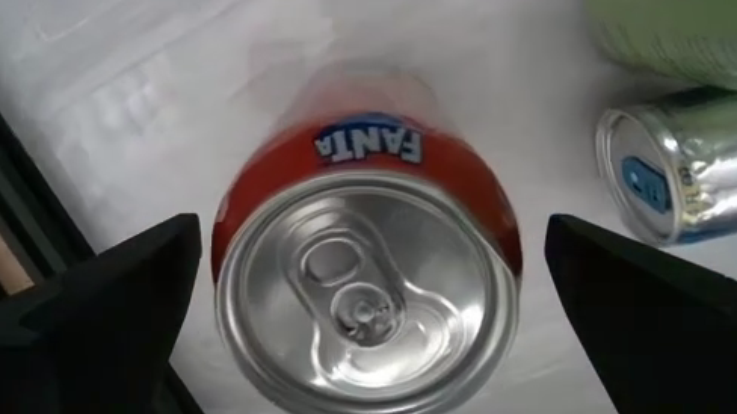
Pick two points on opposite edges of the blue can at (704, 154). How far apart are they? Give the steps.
Real span ≈ 4.9 cm
Edges: (690, 91), (722, 234)
Span in pixels = √((722 - 690)² + (234 - 91)²) = 147 px
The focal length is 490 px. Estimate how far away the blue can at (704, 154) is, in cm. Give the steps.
Distance from the camera = focal length · real span / span in pixels = 490 · 4.9 / 147 = 16.3 cm
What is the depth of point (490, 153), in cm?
20.8
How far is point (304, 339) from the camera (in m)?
0.094
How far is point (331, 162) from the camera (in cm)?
9.0
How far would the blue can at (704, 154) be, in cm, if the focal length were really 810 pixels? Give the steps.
Distance from the camera = focal length · real span / span in pixels = 810 · 4.9 / 147 = 27.0 cm
